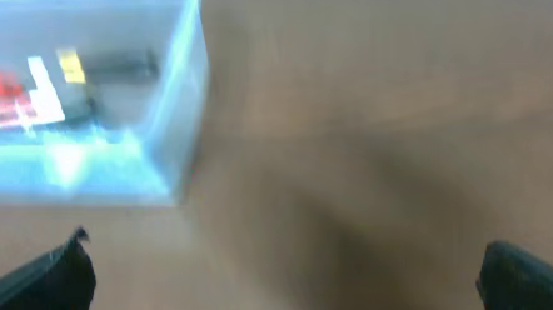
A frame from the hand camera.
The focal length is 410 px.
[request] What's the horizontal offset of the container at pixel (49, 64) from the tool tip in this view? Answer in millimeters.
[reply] 260 mm to the left.
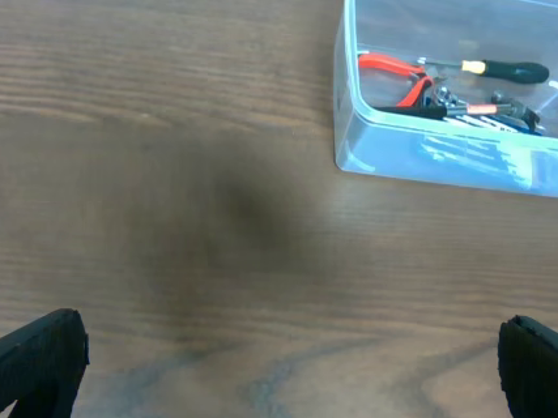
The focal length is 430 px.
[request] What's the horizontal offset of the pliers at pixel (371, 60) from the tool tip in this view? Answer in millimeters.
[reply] 79 mm to the right.
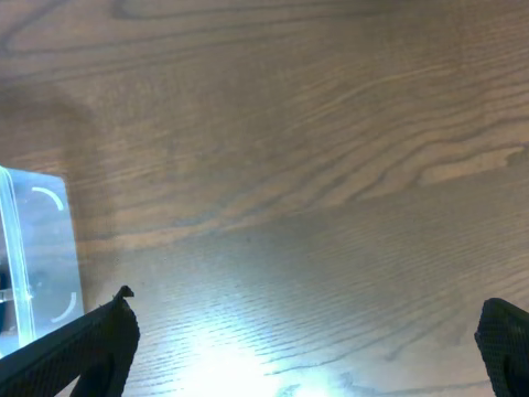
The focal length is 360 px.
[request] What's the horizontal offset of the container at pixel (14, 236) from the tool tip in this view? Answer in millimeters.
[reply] 237 mm to the left.
